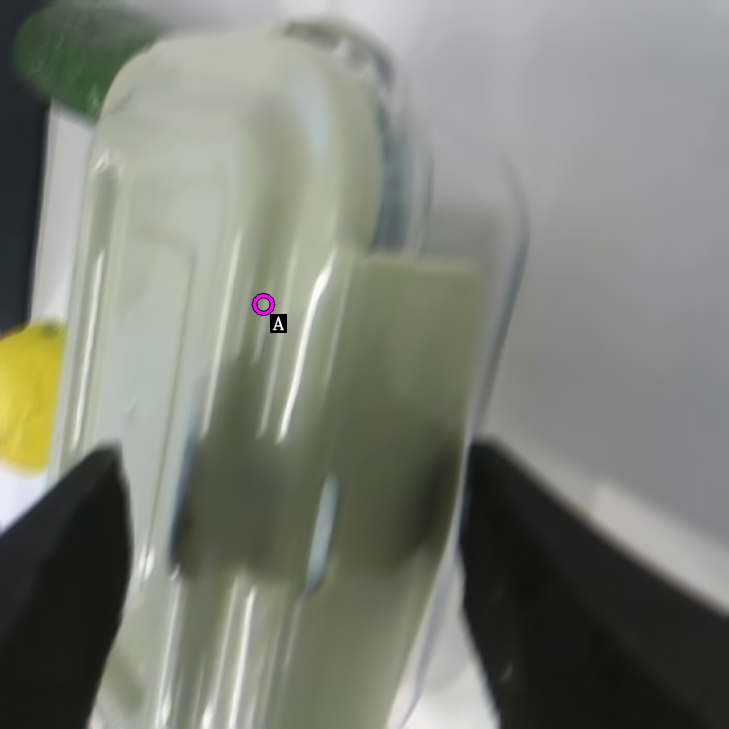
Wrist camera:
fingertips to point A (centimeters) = left 0, up 3, forward 0
